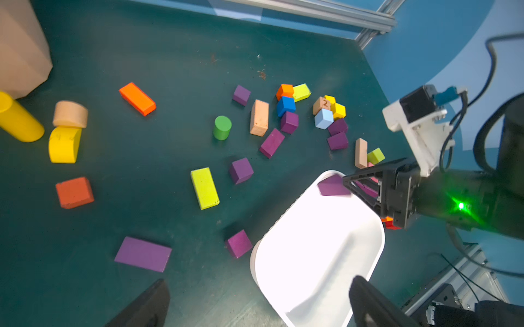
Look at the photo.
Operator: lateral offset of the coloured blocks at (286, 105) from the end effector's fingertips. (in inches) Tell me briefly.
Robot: From here, 2.3 in right.
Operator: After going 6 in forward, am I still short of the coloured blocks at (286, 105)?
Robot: Yes
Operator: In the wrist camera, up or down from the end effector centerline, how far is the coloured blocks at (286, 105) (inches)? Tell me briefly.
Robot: Just 1.5 in up.
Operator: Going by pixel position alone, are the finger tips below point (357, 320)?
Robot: No.
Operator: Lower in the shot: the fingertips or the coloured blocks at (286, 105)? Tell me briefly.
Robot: In the shot, the fingertips appear lower than the coloured blocks at (286, 105).
